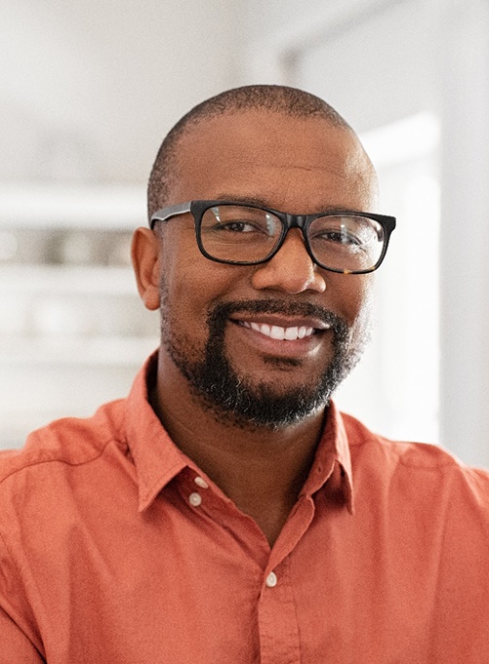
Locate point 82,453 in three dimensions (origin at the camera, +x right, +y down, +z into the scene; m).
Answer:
(-0.22, 0.17, 1.29)

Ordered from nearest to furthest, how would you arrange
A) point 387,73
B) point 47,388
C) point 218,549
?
1. point 218,549
2. point 387,73
3. point 47,388

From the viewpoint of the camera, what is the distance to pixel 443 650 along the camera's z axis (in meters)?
1.27

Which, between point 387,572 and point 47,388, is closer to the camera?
point 387,572

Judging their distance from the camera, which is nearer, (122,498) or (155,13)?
(122,498)

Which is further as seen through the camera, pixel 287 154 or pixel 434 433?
pixel 434 433

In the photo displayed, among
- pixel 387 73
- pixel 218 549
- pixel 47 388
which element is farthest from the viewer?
pixel 47 388

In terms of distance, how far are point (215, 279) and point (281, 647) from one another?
18.9 inches

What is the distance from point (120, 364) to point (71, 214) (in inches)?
25.1

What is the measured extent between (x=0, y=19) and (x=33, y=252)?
1.00 metres

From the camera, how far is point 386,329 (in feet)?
10.8

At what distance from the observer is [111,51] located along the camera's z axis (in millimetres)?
4031

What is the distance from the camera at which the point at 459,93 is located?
8.52 feet

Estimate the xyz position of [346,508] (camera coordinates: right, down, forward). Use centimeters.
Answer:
(14, 25, 133)

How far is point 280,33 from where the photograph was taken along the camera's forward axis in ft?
11.8

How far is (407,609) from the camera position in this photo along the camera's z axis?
1257 millimetres

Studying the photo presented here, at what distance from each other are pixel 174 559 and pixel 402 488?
14.7 inches

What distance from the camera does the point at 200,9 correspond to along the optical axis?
4.13 m

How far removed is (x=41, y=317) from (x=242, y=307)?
105 inches

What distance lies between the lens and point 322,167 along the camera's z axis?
1295 mm

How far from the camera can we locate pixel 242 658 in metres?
1.17

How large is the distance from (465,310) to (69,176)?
193cm

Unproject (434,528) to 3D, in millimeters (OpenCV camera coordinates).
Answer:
(269, 279, 1331)
